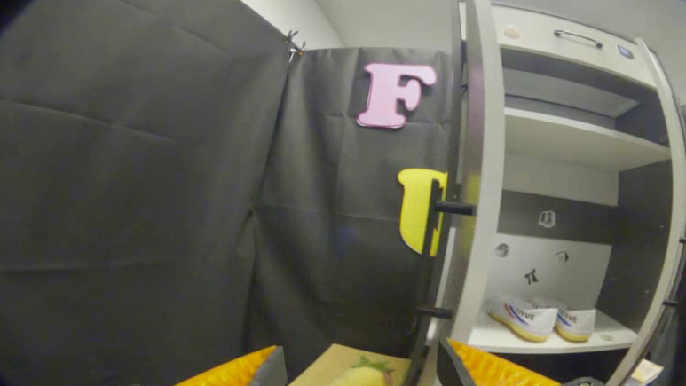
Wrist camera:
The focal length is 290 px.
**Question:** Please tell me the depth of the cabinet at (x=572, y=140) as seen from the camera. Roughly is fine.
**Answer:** About 47 centimetres from the camera.

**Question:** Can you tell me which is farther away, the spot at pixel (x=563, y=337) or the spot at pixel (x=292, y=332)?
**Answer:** the spot at pixel (x=292, y=332)

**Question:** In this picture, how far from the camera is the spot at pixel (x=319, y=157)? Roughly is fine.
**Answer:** Maybe 111 centimetres.

